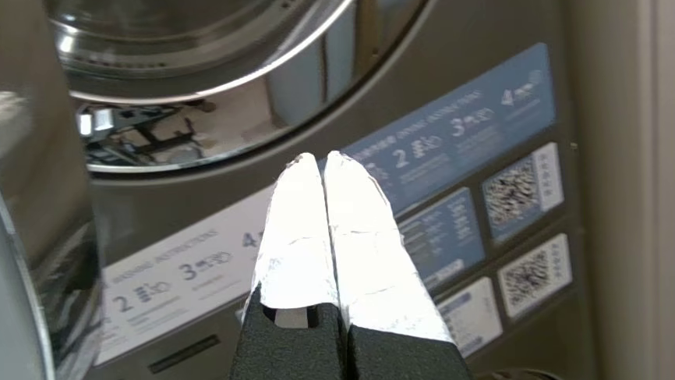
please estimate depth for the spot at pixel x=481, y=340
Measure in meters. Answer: It's roughly 0.699 m from the lens.
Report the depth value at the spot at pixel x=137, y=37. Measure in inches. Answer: Approximately 15.5 in.
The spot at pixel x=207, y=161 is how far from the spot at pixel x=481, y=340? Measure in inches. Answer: Estimated: 17.8 in.
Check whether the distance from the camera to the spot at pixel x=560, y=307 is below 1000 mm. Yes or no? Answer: yes
